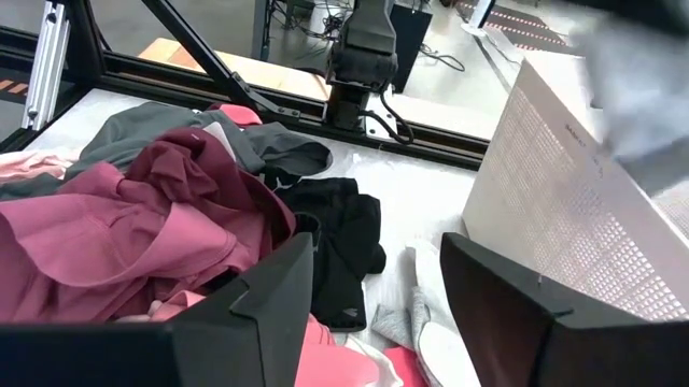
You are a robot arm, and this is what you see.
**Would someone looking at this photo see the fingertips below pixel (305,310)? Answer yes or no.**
No.

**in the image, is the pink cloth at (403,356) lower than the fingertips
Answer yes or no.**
Yes.

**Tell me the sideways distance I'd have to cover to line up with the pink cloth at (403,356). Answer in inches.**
right 1.6

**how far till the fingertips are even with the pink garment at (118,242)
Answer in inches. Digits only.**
4.4

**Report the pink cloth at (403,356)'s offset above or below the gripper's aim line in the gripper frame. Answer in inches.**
down 7.4

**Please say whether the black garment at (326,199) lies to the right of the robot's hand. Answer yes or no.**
No.

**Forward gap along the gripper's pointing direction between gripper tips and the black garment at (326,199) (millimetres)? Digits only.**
255

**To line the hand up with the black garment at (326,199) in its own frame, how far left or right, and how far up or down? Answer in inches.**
left 1.2 / down 3.3

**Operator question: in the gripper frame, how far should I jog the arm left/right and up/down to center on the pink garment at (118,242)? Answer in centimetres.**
left 16.2 / down 5.8

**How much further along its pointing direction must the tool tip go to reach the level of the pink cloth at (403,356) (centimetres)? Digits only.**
14.0

